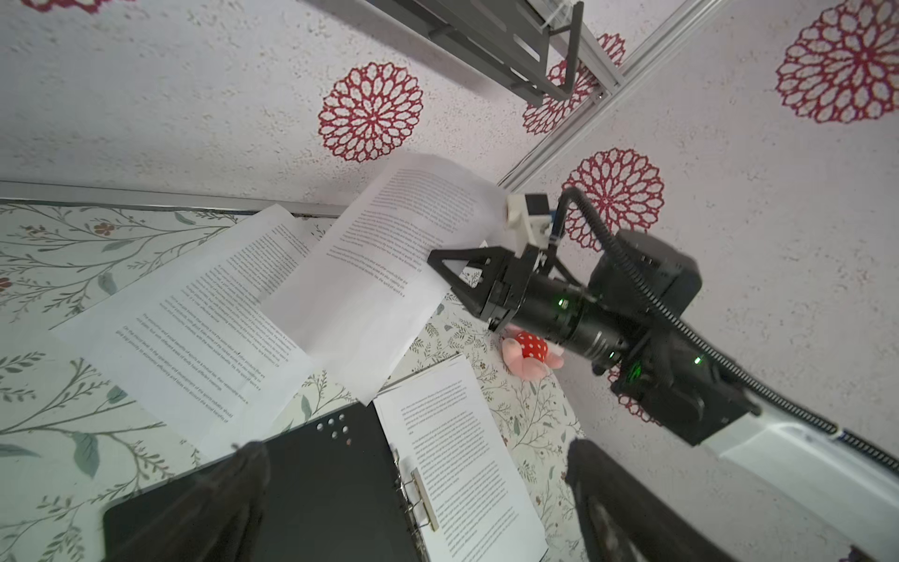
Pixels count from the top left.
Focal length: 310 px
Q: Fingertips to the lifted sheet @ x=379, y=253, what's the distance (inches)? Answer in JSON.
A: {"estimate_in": 10.0}
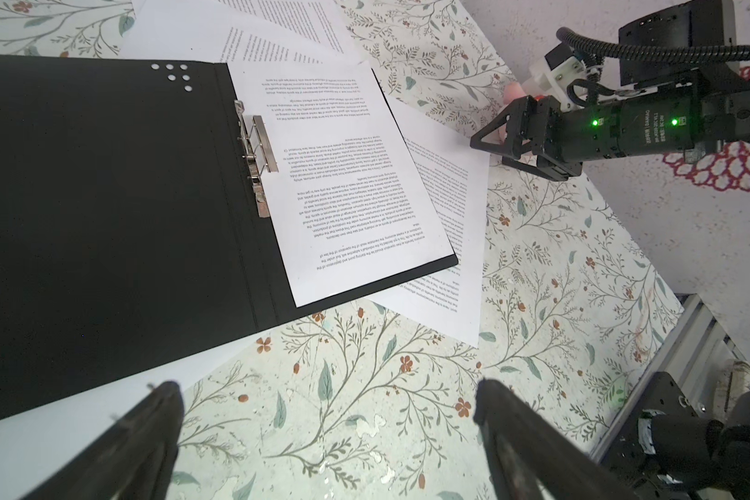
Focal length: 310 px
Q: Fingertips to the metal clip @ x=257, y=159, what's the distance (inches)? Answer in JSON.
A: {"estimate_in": 11.4}
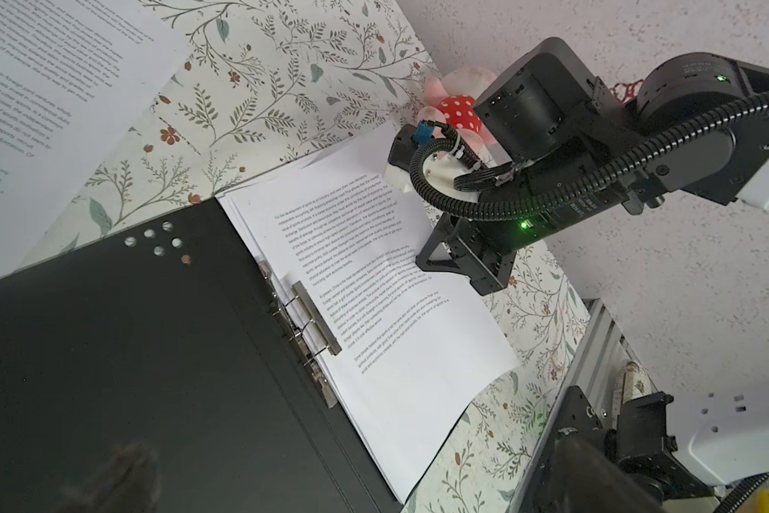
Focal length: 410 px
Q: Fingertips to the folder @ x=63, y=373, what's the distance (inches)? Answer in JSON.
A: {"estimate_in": 10.1}
